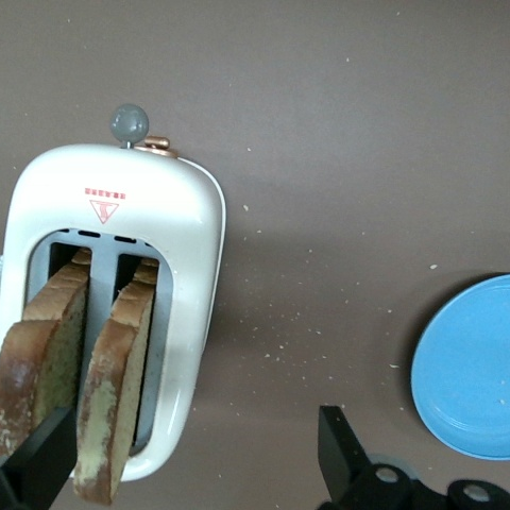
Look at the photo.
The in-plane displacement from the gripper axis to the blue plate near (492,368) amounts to 286 millimeters right and 73 millimeters down.
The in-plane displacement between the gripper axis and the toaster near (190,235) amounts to 10 millimeters left and 69 millimeters up.
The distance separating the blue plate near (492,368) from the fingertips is 388 millimeters.
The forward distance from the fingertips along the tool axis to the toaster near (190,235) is 85 millimeters.
